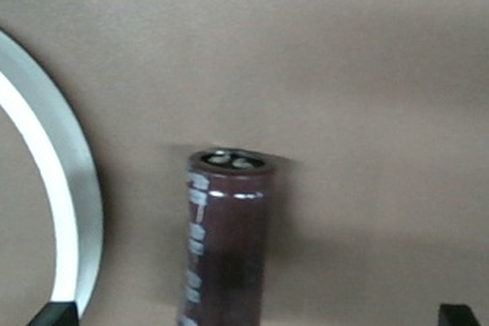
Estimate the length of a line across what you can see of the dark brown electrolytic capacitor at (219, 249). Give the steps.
Actual size ~ 2.4 cm
Opposite edges: (189, 247), (264, 252)
Size in pixels = sqrt((264 - 189)**2 + (252 - 247)**2) = 75 px
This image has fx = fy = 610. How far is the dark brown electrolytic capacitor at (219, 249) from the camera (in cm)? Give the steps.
Depth = focal length * actual size / size in pixels = 610 * 2.4 / 75 = 19.5 cm
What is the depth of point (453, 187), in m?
0.210
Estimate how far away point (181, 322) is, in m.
0.201
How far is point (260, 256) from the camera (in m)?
0.199
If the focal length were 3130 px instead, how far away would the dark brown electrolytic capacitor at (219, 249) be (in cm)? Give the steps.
Depth = focal length * actual size / size in pixels = 3130 * 2.4 / 75 = 100.2 cm
